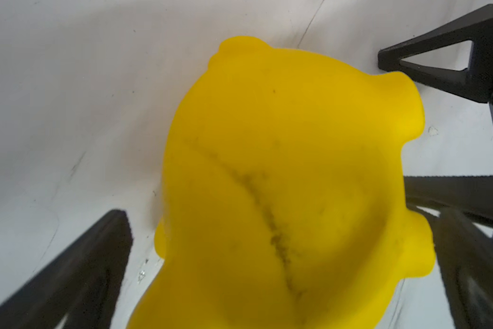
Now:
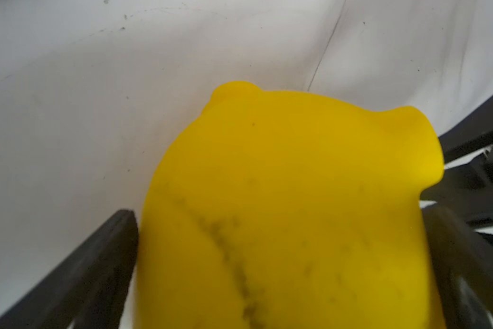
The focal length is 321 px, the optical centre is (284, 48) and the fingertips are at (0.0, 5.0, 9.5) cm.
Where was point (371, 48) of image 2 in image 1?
[367, 9]
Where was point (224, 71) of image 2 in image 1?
[224, 17]
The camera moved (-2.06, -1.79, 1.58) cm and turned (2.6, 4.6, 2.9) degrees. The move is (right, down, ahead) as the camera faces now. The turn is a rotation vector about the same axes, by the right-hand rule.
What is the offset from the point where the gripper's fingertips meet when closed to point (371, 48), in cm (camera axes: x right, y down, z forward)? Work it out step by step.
Match in image 1: (367, 9)
Lens distortion: small
Corrected for the turn = (367, 9) rotated by (-2.6, -4.6, -2.9) degrees = (338, 21)
Disparity in x = 338 - 371 = -33 px
Pixels from centre = 338 - 284 = 54 px
Depth = (focal length * move right - pixels from centre * move ahead) / disparity = (321 * (-2.06) - 54 * 1.58) / (-33) = (-661.26 - 85.32) / (-33) = -746.58 / (-33) = 22.6 cm
Right of the camera = (x - centre x) * depth / focal length = (371 - 284) * 22.6 / 321 = 6.1 cm
Down from the camera = (y - centre y) * depth / focal length = (48 - 48) * 22.6 / 321 = 0.0 cm
Offset = (right, down, depth) - fingertips = (6.1, 0.0, 22.6) - (0.0, 5.0, 9.5) = (6.1, -5.0, 13.1) cm
If I closed now, would that point be between the fingertips? no
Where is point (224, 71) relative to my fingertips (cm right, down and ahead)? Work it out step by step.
Match in image 1: (224, 17)
Lens distortion: small, but non-square pixels can throw off triangulation
Depth by eye ~ 17.2 cm
Right of the camera = (x - centre x) * depth / focal length = (224 - 284) * 17.2 / 321 = -3.2 cm
Down from the camera = (y - centre y) * depth / focal length = (71 - 48) * 17.2 / 321 = 1.2 cm
Offset = (right, down, depth) - fingertips = (-3.2, 1.2, 17.2) - (0.0, 5.0, 9.5) = (-3.2, -3.8, 7.7) cm
If I closed now, would that point be between the fingertips? no
